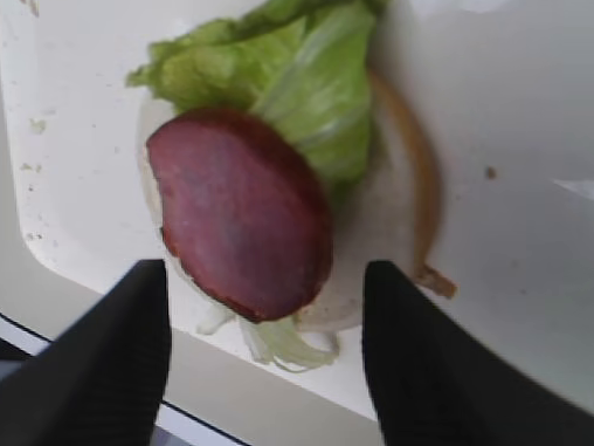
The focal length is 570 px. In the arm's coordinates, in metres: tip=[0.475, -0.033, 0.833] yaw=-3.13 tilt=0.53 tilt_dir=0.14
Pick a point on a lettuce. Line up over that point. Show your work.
Lettuce: pixel (285, 62)
Going straight down, the gripper lands at: (300, 265)
Gap right in the image ~ -0.009 m
Gap up in the image ~ 0.045 m
Image right, in the arm's axes = (cos(yaw), sin(yaw)) = (cos(-3.13), sin(-3.13)) = (-1.000, -0.012)
Image up, in the arm's axes = (-sin(yaw), cos(yaw)) = (0.012, -1.000)
Move = gap right * image right + gap up * image up = -0.009 * (-1.000, -0.012) + 0.045 * (0.012, -1.000) = (0.010, -0.045) m
New position = tip + move = (0.475, -0.033) + (0.010, -0.045) = (0.485, -0.078) m
Length of the move = sqrt(0.010**2 + (-0.045)**2) = 0.046 m
Already lined up (within 0.02 m)? 0.046 >= 0.02, so no
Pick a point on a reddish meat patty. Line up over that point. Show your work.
Reddish meat patty: pixel (247, 218)
Going straight down, the gripper lands at: (300, 265)
Gap right in the image ~ -0.013 m
Gap up in the image ~ 0.009 m
Image right, in the arm's axes = (cos(yaw), sin(yaw)) = (cos(-3.13), sin(-3.13)) = (-1.000, -0.012)
Image up, in the arm's axes = (-sin(yaw), cos(yaw)) = (0.012, -1.000)
Move = gap right * image right + gap up * image up = -0.013 * (-1.000, -0.012) + 0.009 * (0.012, -1.000) = (0.013, -0.009) m
New position = tip + move = (0.475, -0.033) + (0.013, -0.009) = (0.488, -0.042) m
Length of the move = sqrt(0.013**2 + (-0.009)**2) = 0.016 m
Already lined up (within 0.02 m)? 0.016 < 0.02, so yes
